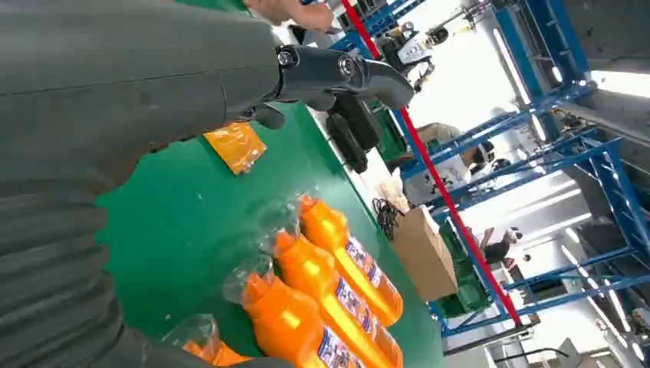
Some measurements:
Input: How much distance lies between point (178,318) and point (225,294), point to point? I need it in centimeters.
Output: 5.1 cm
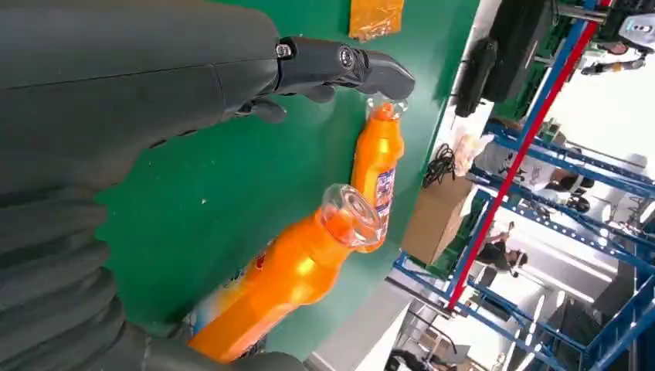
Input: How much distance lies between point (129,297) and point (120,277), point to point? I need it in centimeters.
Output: 2.8 cm
